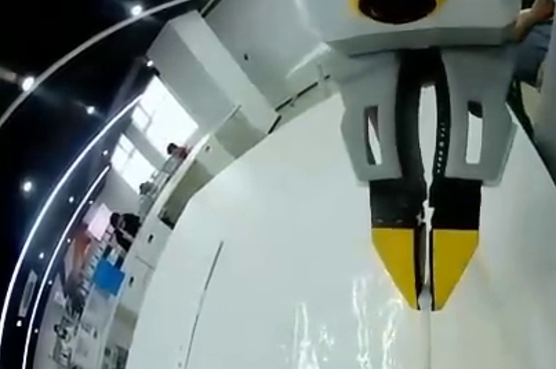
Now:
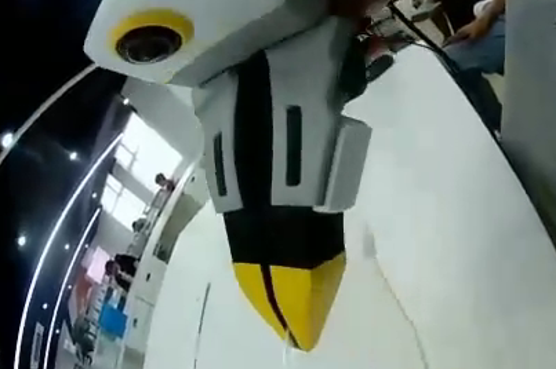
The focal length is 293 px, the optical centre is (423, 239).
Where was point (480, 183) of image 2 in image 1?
[508, 176]
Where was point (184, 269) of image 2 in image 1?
[192, 232]
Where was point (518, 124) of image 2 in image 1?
[548, 128]
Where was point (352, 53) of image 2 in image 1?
moved
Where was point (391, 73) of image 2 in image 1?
hidden
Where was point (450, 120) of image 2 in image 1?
hidden
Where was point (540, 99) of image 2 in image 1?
out of view
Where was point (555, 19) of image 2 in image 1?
out of view
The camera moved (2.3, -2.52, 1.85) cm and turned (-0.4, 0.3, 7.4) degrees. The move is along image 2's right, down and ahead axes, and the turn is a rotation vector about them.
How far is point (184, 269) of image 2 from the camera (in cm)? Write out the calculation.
Match in image 1: (192, 232)
Lens distortion: too large to triangulate
Depth by eye ≈ 67.8 cm
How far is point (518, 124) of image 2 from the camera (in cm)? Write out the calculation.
Match in image 1: (548, 128)
Lens distortion: too large to triangulate
Depth by eye ≈ 24.9 cm
